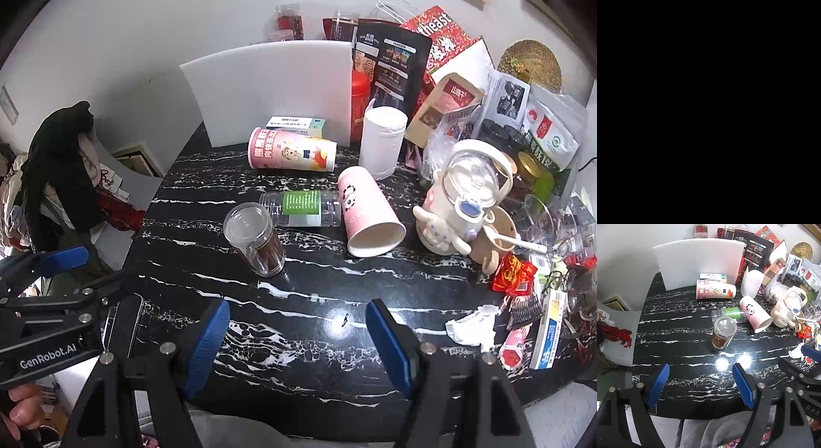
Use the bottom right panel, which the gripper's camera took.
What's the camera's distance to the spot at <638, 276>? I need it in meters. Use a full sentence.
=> The camera sees the spot at <638, 276> at a depth of 0.543 meters.
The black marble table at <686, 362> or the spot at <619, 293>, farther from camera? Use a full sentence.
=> For the black marble table at <686, 362> versus the spot at <619, 293>, the deeper object is the spot at <619, 293>.
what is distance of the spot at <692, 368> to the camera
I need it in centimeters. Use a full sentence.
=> Looking through the camera, the spot at <692, 368> is about 33.6 centimeters away.
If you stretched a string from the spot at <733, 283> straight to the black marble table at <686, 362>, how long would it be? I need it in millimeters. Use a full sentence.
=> distance from the spot at <733, 283> to the black marble table at <686, 362> is roughly 423 millimeters
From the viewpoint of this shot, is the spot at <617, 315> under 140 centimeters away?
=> yep
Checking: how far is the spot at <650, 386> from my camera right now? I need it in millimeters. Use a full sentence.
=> The camera is separated from the spot at <650, 386> by 72 millimeters.
